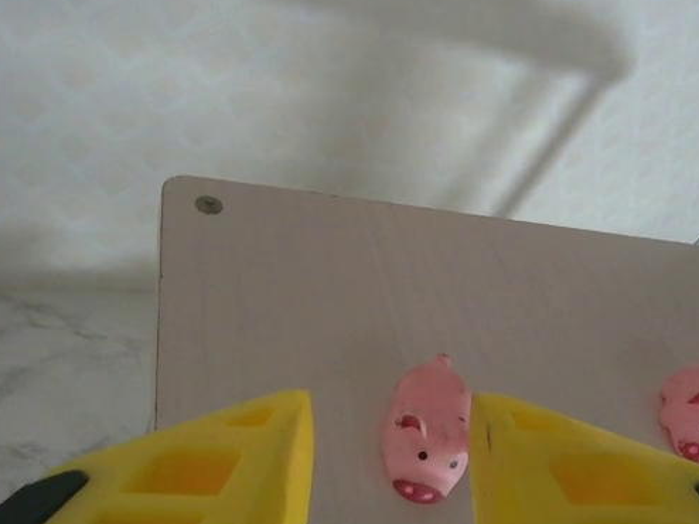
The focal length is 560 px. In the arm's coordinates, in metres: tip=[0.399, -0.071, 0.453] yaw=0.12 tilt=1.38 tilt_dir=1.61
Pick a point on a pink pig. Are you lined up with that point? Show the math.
Pink pig: at (426, 424)
Where the gripper would land if lowered straight down: below the picture
Offset right in the picture: about 0.039 m
Offset up in the picture: about 0.048 m
Picture right, in the arm's axes = (cos(yaw), sin(yaw)) = (cos(0.12), sin(0.12)) = (0.993, 0.120)
Picture up, in the arm's axes = (-sin(yaw), cos(yaw)) = (-0.120, 0.993)
Move = offset right * picture right + offset up * picture up = 0.039 * (0.993, 0.120) + 0.048 * (-0.120, 0.993) = (0.033, 0.052) m
Goal = tip + move = (0.399, -0.071) + (0.033, 0.052) = (0.432, -0.019) m
Distance to move = sqrt(0.033^2 + 0.052^2) = 0.062 m
Lined up (within 0.02 m)? 0.062 >= 0.02, so no
